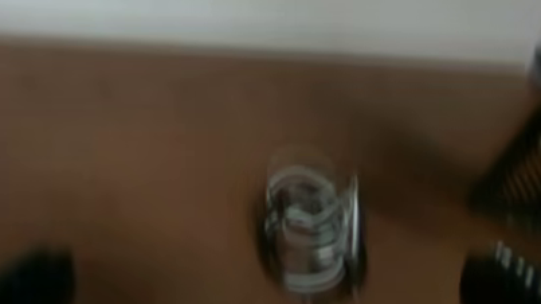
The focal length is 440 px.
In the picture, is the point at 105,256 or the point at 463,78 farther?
the point at 463,78

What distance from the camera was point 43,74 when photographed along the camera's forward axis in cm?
52.4

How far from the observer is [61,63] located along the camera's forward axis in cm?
54.4

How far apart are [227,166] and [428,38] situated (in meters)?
0.54

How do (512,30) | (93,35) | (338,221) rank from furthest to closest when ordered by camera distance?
(512,30) > (93,35) > (338,221)

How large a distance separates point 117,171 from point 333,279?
9.76 inches

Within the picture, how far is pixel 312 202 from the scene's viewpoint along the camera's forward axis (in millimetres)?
509

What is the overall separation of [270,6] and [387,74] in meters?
0.24

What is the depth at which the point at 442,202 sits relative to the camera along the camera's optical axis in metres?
0.57

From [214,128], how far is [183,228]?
0.15 meters

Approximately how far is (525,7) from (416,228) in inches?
24.05

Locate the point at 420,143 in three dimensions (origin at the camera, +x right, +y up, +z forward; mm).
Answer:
(222, 14, 646)

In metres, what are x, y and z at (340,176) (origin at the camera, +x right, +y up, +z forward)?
(0.087, -0.030, 0.550)

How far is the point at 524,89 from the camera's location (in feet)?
2.88

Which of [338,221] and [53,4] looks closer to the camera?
[338,221]

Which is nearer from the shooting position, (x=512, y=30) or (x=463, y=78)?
(x=463, y=78)

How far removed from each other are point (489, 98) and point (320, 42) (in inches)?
13.35

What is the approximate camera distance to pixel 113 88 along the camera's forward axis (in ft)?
1.78

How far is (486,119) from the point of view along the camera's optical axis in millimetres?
752

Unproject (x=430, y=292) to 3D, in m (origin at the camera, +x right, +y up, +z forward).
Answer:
(0.168, -0.147, 0.471)

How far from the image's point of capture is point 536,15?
0.89 m

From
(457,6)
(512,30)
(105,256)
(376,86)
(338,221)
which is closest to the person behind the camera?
(105,256)

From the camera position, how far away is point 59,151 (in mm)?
456
